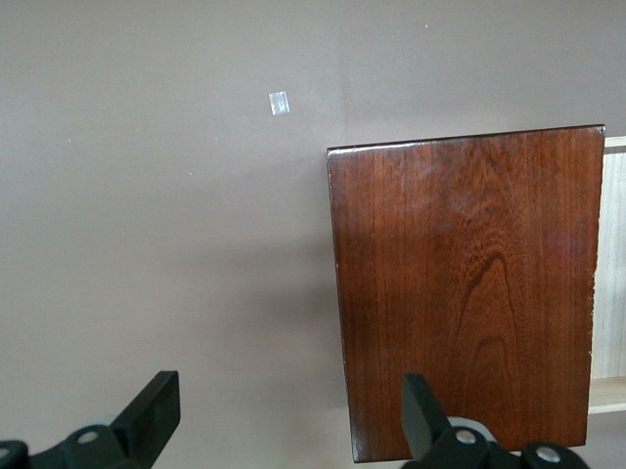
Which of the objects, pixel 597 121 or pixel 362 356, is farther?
pixel 597 121

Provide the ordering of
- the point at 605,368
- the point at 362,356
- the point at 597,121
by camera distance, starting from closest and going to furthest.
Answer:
the point at 362,356, the point at 605,368, the point at 597,121

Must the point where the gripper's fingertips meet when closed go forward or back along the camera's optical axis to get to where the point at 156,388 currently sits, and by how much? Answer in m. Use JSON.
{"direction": "back", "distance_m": 0.030}

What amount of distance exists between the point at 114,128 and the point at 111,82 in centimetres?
6.3

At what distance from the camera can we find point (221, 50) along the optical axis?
0.53m

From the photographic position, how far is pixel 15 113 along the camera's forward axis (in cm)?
54.6

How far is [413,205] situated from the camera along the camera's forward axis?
1.176 ft

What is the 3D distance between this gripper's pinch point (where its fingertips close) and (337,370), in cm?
48.7

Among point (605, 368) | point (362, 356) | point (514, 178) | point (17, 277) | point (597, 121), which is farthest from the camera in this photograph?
point (17, 277)

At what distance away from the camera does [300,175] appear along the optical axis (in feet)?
1.84

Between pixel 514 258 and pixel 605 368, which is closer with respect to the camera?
pixel 514 258

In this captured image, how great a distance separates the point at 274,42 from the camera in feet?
1.72

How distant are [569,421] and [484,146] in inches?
12.30

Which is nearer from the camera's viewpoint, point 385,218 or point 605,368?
point 385,218

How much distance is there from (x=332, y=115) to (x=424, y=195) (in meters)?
0.24

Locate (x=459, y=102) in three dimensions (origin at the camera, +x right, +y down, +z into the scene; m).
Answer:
(0.205, -0.196, 0.539)

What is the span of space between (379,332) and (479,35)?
17.08 inches

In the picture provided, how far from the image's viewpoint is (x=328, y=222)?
0.57 m

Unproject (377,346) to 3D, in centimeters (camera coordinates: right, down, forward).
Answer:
(6.3, 11.0, 38.8)

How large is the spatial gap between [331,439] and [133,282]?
42.2 cm

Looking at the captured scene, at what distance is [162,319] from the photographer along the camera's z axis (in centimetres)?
60.8

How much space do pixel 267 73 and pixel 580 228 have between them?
0.43m

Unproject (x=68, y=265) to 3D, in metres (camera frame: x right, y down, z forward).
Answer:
(-0.388, 0.042, 0.591)

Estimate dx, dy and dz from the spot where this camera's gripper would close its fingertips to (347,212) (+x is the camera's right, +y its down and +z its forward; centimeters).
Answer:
(4.0, -8.7, 19.6)

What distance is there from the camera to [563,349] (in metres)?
0.39

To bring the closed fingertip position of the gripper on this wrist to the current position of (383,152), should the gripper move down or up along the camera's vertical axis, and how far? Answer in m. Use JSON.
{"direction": "up", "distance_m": 0.141}

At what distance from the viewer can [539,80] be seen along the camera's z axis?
0.53m
